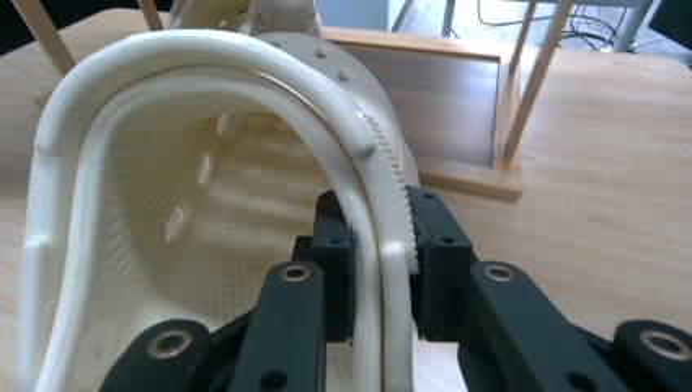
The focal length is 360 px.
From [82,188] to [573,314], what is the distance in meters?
0.23

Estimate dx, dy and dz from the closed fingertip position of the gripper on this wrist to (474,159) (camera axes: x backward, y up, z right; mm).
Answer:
(-162, 35, 91)

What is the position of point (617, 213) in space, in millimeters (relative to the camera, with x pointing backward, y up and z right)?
(-238, -12, 184)

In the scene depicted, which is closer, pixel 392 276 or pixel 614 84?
pixel 392 276

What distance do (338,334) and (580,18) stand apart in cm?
230.9

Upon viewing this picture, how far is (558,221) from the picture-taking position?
0.24m

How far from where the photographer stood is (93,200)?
9.4 cm

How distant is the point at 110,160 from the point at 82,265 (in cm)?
2.8

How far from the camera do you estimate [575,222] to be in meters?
0.23

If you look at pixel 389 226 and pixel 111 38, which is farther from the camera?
pixel 111 38

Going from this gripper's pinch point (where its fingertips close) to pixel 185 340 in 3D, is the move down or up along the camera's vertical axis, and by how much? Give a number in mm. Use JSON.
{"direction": "down", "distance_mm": 17}

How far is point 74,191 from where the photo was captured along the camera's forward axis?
93 millimetres

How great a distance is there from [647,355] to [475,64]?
375 mm

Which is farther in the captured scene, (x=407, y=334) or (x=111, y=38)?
(x=111, y=38)

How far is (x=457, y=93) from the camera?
34.1cm

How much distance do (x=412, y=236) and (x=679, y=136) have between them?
0.34 meters

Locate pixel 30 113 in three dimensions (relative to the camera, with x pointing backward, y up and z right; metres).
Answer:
(-0.361, 0.084, -0.323)

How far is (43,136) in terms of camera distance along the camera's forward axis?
0.284ft

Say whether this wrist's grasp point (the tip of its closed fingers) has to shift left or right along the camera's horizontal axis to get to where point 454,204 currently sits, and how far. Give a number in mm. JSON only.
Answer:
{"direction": "right", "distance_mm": 68}

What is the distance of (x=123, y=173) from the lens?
0.11m

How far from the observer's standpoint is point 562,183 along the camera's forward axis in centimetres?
25.9

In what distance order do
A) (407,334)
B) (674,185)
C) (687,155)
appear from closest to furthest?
1. (407,334)
2. (674,185)
3. (687,155)

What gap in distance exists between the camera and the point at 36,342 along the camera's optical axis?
88 mm

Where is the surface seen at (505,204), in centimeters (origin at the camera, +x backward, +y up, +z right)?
(-24.8, -0.7, 11.2)

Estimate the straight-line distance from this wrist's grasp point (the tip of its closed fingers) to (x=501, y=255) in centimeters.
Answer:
14.2

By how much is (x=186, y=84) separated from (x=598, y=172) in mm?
289

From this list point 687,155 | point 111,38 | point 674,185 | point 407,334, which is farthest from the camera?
point 111,38
